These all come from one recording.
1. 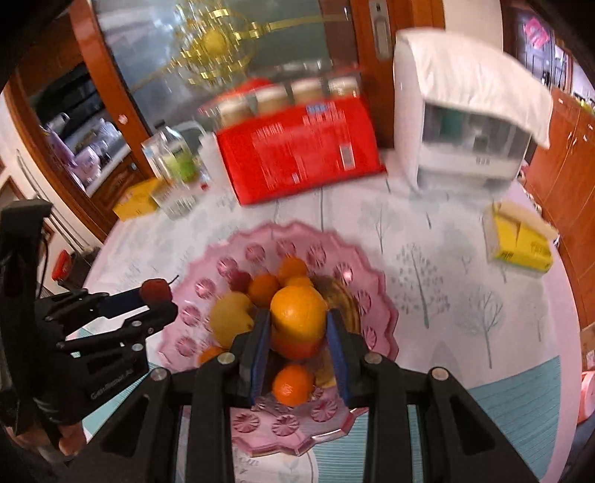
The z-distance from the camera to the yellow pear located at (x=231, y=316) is 23.5 cm.
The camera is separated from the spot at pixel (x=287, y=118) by 32.3 cm.
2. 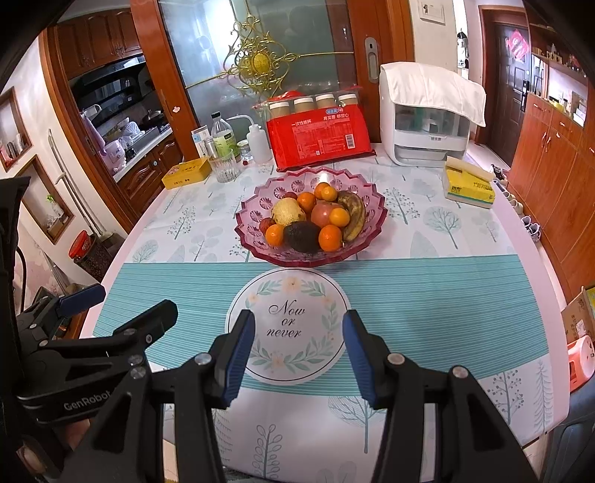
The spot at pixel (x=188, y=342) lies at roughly 33.7 cm from the camera.
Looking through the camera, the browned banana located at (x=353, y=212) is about 38.4 cm away.
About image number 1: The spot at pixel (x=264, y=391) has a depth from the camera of 20.1 cm.
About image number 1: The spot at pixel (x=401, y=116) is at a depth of 31.3 cm.
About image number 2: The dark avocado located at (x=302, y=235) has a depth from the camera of 36.5 cm.
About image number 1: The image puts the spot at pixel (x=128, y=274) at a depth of 40.2 cm.
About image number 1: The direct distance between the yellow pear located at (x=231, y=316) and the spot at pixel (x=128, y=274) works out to 34.9 cm.
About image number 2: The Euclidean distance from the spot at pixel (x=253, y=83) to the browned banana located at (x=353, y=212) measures 59.1 cm.
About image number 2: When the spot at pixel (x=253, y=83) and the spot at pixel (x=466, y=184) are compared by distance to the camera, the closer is the spot at pixel (x=466, y=184).
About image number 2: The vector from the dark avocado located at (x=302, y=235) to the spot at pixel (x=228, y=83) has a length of 65.6 cm.
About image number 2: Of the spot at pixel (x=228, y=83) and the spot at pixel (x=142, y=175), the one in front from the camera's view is the spot at pixel (x=228, y=83).
